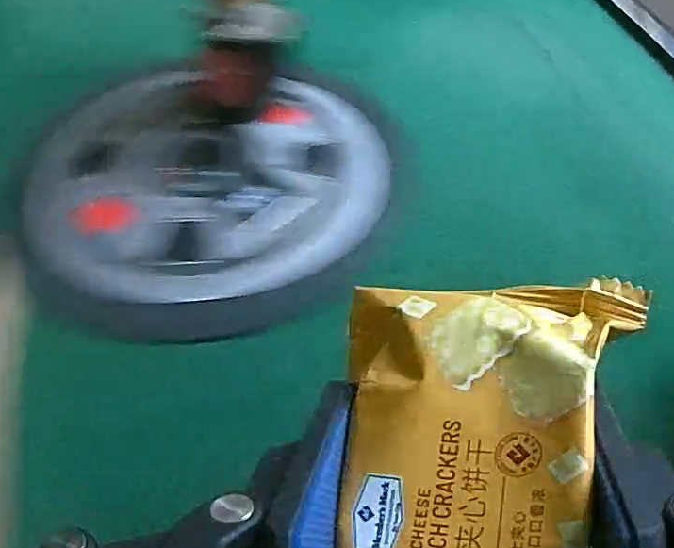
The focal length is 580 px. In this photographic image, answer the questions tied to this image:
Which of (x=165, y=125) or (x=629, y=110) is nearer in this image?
(x=165, y=125)

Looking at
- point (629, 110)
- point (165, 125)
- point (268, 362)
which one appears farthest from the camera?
point (629, 110)

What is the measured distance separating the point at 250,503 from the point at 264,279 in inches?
6.70

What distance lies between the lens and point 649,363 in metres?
0.226

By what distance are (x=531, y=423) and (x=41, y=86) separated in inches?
14.68

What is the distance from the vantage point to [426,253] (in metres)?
0.263

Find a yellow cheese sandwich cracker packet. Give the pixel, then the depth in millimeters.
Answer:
(475,441), 94 millimeters

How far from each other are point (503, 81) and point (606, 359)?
224mm

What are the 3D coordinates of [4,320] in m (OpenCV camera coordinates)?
(-0.146, 0.021, 0.222)

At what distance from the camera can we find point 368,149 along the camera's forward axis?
31.0cm

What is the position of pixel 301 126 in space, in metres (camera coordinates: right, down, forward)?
(-0.022, -0.081, 0.318)

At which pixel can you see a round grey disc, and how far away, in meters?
(203, 196), 0.279 meters

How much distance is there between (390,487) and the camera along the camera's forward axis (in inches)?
3.68

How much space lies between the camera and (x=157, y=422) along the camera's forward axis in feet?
0.669

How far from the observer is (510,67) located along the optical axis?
1.268 feet

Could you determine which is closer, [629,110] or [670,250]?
[670,250]

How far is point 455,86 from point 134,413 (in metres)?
0.280

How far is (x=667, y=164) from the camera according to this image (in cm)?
32.5

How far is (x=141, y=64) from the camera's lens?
0.359 m
